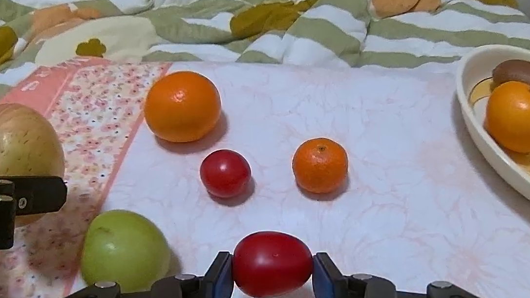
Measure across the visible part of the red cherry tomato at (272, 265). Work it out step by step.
Actual size ≈ 2.5 cm
Opposite edges: (272, 231), (272, 296)
Apparent size = 296 - 231 = 65 px
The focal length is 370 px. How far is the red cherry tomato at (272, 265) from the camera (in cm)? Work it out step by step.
Depth = focal length × actual size / apparent size = 370 × 2.5 / 65 = 14.2 cm
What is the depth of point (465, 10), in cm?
74.0
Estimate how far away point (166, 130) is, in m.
0.251
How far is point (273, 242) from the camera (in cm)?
13.5
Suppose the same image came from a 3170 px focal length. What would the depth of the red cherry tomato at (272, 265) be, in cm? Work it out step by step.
Depth = focal length × actual size / apparent size = 3170 × 2.5 / 65 = 121.9 cm
